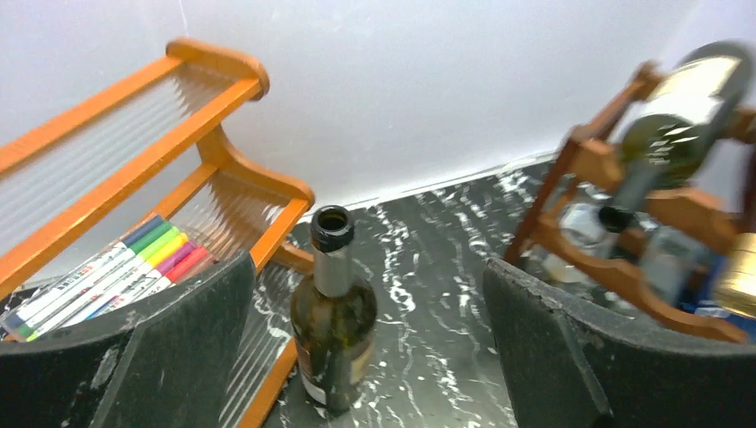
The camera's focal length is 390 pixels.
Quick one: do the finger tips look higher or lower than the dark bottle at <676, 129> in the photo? lower
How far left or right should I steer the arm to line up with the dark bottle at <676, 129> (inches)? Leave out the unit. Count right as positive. 11
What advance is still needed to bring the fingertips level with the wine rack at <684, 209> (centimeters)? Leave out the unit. 13
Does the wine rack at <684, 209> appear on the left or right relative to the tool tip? right
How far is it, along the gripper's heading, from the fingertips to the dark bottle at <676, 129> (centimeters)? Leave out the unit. 19
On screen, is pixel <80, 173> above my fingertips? yes
